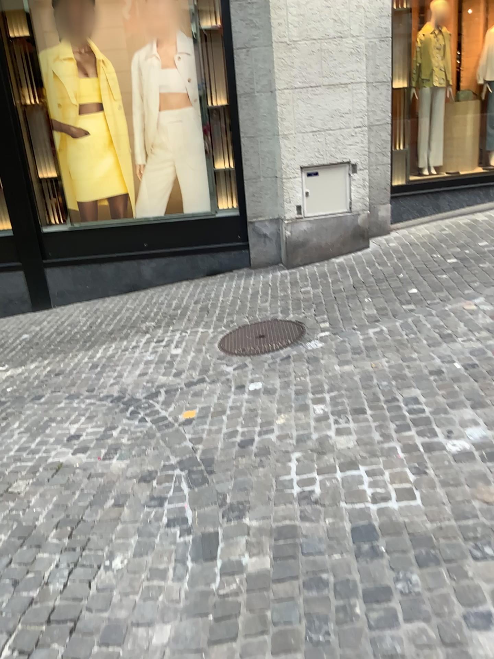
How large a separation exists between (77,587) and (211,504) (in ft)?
2.18

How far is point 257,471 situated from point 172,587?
0.78m

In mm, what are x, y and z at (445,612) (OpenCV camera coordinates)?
(627, 913, 1717)

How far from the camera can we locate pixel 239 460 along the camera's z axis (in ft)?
9.30

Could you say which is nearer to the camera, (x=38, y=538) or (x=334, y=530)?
(x=334, y=530)

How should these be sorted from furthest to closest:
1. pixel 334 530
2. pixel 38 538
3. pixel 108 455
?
pixel 108 455, pixel 38 538, pixel 334 530

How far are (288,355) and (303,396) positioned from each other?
0.76m

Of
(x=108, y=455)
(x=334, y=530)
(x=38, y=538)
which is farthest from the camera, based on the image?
(x=108, y=455)

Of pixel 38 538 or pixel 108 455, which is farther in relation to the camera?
pixel 108 455

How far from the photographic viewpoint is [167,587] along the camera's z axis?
2049mm

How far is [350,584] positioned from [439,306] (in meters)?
2.96

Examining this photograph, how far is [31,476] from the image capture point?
9.80 feet

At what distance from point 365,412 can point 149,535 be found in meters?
1.35

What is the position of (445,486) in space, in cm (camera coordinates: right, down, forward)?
(84, 69, 229)

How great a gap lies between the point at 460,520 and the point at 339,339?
7.14 ft

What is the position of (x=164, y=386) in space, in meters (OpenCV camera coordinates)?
(-0.60, 0.47, 4.05)

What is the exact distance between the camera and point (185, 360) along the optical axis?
448cm

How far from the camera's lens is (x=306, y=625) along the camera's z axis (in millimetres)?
1770

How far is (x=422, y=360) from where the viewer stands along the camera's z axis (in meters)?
3.52

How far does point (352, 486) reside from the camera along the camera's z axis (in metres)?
2.42

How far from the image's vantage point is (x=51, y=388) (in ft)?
14.4

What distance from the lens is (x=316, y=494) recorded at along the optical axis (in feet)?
7.94
